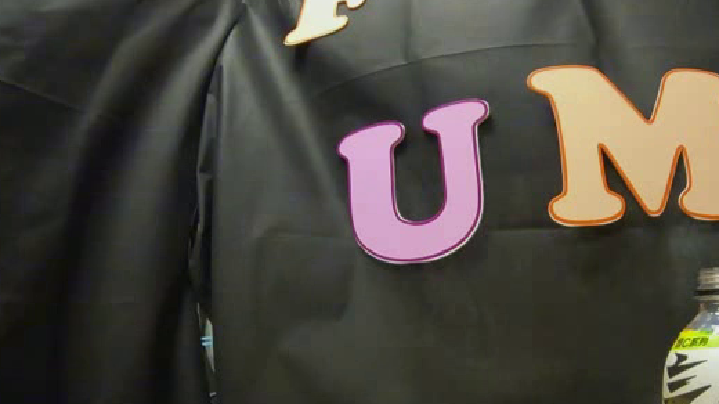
Can you tell how far pixel x=474, y=235 is from the camera in meters? A rough figure will do. Tell me briefly. In camera coordinates, pixel x=474, y=235 has a depth of 0.72 meters.
Can you tell how far pixel x=631, y=277 is from the camera in meters? A rough figure will do. Tell me briefly. In camera coordinates, pixel x=631, y=277 has a depth of 0.59 meters.
Can you tell how far pixel x=68, y=367 is from the camera in meters? A rough figure will do. Tell me briefly. In camera coordinates, pixel x=68, y=367 has a depth of 0.60 meters.
Can you tell how far pixel x=502, y=299 is from the camera in meters? A rough figure will do. Tell me briefly. In camera coordinates, pixel x=502, y=299 has a depth of 0.68 meters.
